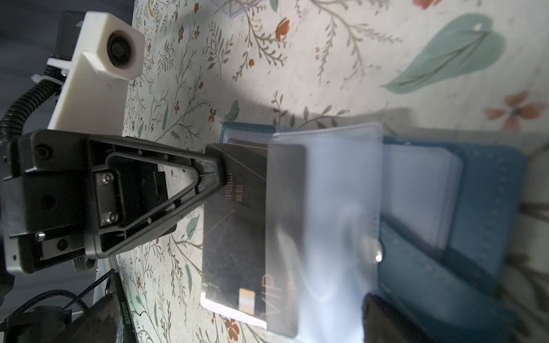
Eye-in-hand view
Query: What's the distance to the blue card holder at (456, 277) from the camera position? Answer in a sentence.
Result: The blue card holder at (456, 277) has a depth from the camera of 8 centimeters.
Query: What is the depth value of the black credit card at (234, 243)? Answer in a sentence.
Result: The black credit card at (234, 243) lies at roughly 14 centimeters from the camera.
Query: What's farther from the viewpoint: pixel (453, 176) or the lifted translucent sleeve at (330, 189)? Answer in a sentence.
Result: Between pixel (453, 176) and the lifted translucent sleeve at (330, 189), the object deeper in the scene is the lifted translucent sleeve at (330, 189).
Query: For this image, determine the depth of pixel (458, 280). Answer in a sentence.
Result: The distance from the camera to pixel (458, 280) comes out to 8 centimeters.
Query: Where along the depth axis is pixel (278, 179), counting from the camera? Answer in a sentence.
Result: In this image, the depth of pixel (278, 179) is roughly 12 centimeters.
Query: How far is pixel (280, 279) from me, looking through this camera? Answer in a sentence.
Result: The image puts pixel (280, 279) at a depth of 13 centimeters.
